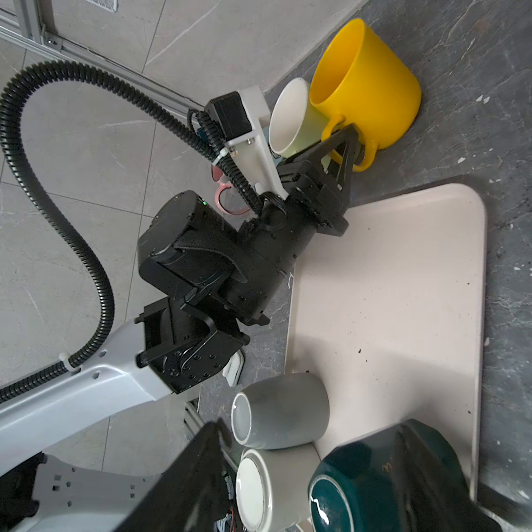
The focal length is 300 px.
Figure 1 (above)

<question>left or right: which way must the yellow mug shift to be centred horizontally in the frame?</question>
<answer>left</answer>
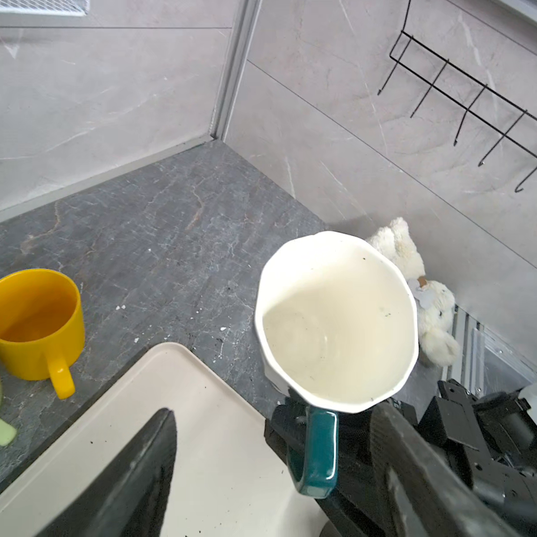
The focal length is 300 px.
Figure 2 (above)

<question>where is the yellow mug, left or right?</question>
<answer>left</answer>
